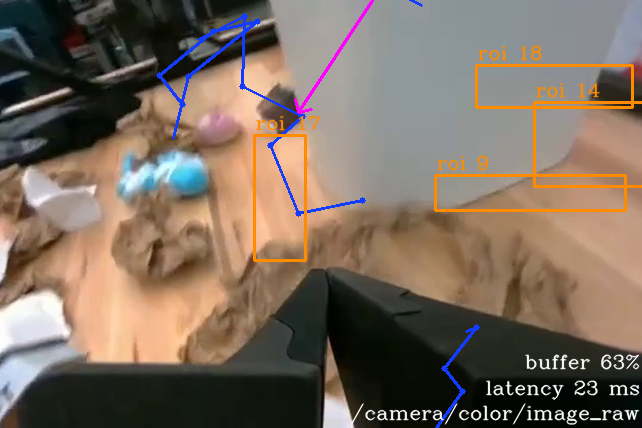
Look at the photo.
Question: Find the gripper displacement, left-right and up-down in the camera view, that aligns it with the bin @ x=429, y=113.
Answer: 72 mm right, 34 mm up

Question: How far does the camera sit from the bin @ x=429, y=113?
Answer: approximately 224 mm

